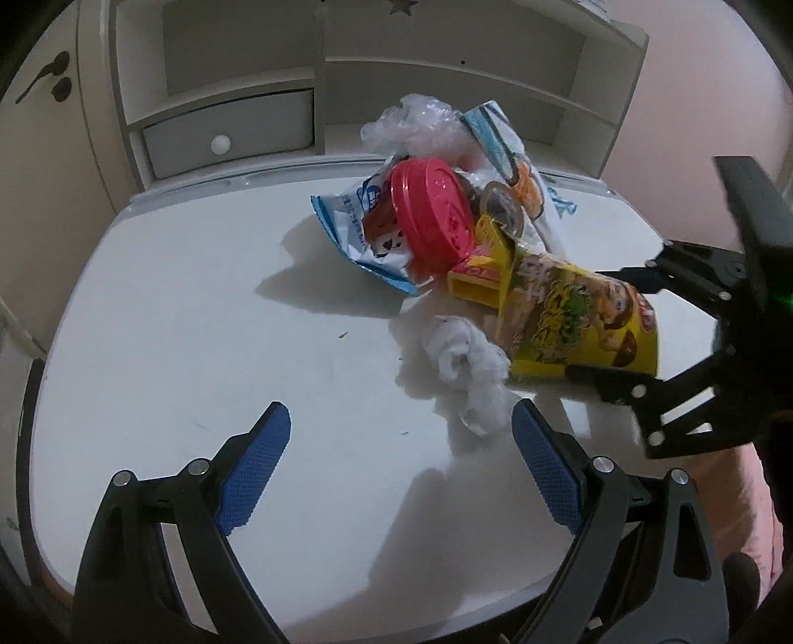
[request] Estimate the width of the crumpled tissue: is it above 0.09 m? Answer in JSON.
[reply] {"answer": false}
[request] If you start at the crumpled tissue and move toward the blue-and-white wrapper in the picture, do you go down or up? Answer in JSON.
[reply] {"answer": "up"}
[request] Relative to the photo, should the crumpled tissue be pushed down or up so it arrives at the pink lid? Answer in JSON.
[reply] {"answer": "up"}
